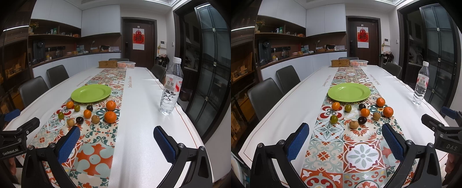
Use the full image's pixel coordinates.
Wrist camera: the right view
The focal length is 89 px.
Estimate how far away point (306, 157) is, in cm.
17.5
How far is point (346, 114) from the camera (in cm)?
32.6
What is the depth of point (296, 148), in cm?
6.9
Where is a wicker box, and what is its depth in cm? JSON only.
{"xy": [340, 63], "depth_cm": 115.8}
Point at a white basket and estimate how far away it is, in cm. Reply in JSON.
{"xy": [359, 63], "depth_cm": 111.8}
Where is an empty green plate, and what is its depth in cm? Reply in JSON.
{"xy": [348, 92], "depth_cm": 47.0}
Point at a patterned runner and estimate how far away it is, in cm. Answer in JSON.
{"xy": [332, 137], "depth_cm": 23.8}
